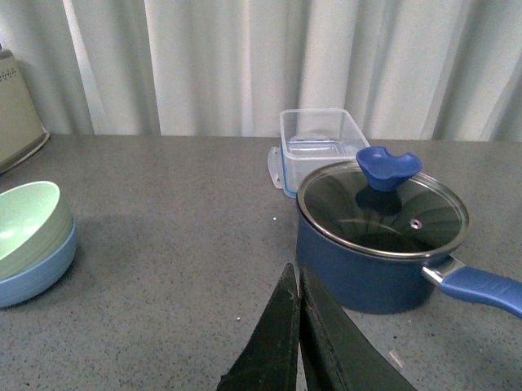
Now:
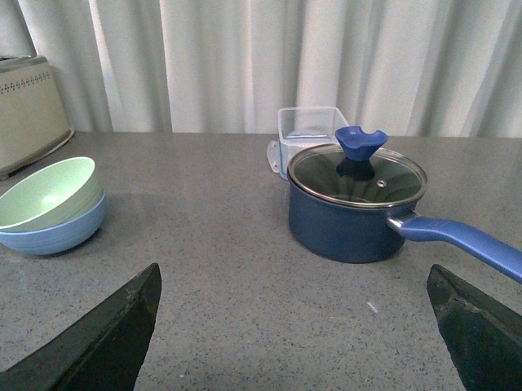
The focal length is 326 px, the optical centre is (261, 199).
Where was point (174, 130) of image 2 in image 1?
[162, 133]
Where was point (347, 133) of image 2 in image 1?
[370, 155]
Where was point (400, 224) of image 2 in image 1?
[440, 278]
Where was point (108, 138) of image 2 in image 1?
[88, 143]
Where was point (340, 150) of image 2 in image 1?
[357, 170]
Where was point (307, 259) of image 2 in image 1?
hidden
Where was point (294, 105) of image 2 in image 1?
[298, 105]
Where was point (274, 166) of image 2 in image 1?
[276, 180]
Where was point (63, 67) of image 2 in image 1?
[32, 61]
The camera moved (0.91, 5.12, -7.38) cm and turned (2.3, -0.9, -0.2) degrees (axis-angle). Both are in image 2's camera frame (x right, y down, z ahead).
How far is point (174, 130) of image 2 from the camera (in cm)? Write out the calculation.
In image 1: (162, 133)
Lens distortion: small
Corrected for the turn = (162, 133) rotated by (-2.3, 0.9, 0.2) degrees = (168, 146)
Disparity in y = 146 - 130 = 16 px
Pixels from centre = 146 - 199 = -53 px
Depth = (focal length × move down - pixels from centre × move ahead) / disparity = (326 × 5.12 - (-53) × (-7.38)) / 16 = (1669.12 - 391.14) / 16 = 1277.98 / 16 = 79.9 cm
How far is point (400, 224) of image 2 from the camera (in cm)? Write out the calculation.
In image 1: (440, 278)
Lens distortion: small
Corrected for the turn = (440, 278) rotated by (-2.3, 0.9, 0.2) degrees = (448, 293)
Disparity in y = 293 - 224 = 69 px
Pixels from centre = 293 - 199 = 94 px
Depth = (focal length × move down - pixels from centre × move ahead) / disparity = (326 × 5.12 - 94 × (-7.38)) / 69 = (1669.12 - (-693.72)) / 69 = 2362.84 / 69 = 34.2 cm
